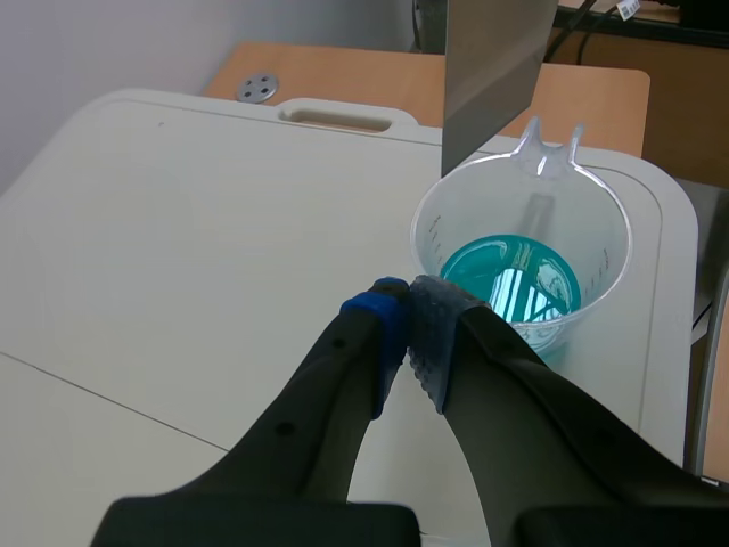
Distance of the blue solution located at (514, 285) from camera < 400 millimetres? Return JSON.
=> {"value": true}
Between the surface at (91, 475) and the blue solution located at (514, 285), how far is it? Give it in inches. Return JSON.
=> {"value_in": 11}
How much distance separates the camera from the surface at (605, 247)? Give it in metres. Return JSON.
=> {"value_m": 0.21}
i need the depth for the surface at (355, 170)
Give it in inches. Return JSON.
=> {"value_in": 14}
